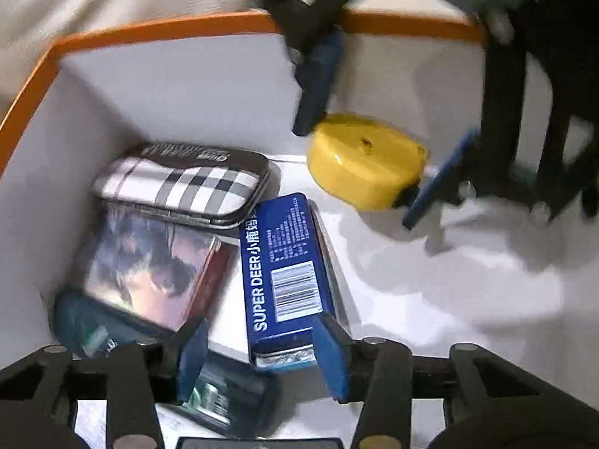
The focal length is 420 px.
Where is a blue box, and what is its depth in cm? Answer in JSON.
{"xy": [286, 274], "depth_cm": 20.4}
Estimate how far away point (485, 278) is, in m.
0.20
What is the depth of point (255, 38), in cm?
17.4
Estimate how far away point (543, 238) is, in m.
0.19
